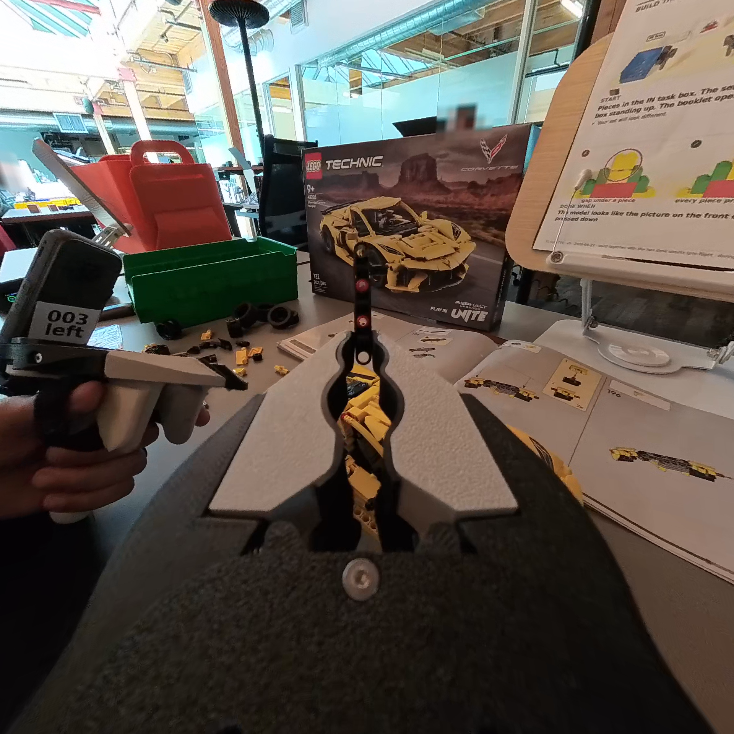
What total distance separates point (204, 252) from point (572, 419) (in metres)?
0.750

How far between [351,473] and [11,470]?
0.728 ft

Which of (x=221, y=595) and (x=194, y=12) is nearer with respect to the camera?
(x=221, y=595)

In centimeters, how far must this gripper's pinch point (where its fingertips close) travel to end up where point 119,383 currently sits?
14.6

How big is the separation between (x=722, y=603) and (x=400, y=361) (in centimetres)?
24.9

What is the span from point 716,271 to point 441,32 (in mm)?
5294

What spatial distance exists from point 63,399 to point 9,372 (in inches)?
2.27

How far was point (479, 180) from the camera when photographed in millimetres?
409

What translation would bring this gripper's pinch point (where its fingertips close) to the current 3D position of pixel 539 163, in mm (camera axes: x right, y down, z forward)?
(204, -224, 210)

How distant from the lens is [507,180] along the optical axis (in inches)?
15.42

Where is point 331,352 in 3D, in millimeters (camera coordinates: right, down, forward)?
(-13, -5, 115)

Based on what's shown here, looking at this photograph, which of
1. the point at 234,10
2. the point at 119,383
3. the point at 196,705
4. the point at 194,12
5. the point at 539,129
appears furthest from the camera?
the point at 194,12

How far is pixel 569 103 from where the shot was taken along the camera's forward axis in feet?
1.116

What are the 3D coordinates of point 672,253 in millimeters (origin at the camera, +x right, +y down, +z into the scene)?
(281, -104, 283)

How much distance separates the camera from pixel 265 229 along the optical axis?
1.716m

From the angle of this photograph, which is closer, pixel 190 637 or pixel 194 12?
pixel 190 637

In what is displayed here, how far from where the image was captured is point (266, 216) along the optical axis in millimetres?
1683

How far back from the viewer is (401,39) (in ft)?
12.748

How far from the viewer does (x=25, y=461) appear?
0.669 ft

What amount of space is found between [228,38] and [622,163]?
6587 mm

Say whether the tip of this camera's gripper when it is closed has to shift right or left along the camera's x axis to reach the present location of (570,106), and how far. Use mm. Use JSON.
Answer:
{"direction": "right", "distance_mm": 225}

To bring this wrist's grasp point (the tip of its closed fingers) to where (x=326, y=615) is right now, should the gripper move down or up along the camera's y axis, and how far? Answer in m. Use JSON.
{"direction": "down", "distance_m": 0.052}

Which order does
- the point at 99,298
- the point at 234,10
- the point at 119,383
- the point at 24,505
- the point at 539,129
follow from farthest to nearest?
the point at 234,10 → the point at 539,129 → the point at 99,298 → the point at 24,505 → the point at 119,383

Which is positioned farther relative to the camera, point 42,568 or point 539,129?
point 539,129

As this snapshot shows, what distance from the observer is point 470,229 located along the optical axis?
17.29 inches

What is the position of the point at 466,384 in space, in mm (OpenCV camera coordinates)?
(112, 19, 345)

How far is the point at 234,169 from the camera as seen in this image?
144.13 inches
